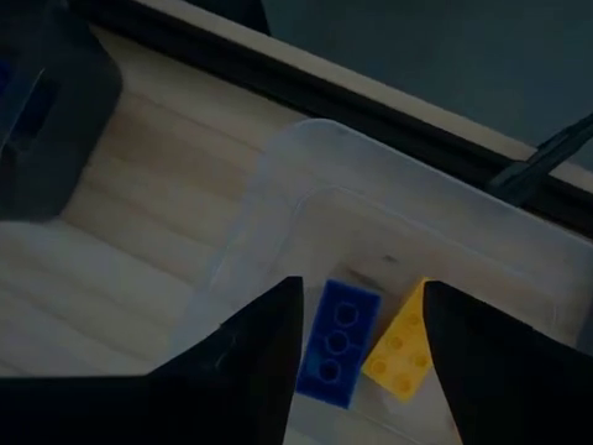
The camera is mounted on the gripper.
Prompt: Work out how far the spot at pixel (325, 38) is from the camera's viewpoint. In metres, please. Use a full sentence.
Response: The camera sees the spot at pixel (325, 38) at a depth of 1.178 metres.

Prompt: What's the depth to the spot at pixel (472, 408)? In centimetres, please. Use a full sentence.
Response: The spot at pixel (472, 408) sits 7.5 centimetres from the camera.

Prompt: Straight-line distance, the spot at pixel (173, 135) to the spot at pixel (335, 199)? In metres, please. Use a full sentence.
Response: The straight-line distance between the spot at pixel (173, 135) and the spot at pixel (335, 199) is 0.118 metres.

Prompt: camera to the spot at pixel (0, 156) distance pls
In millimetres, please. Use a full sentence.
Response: From the viewpoint of this photo, the spot at pixel (0, 156) is 208 millimetres away.

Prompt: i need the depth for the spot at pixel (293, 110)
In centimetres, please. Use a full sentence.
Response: From the viewpoint of this photo, the spot at pixel (293, 110) is 27.1 centimetres away.

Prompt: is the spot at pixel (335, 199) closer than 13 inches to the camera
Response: yep

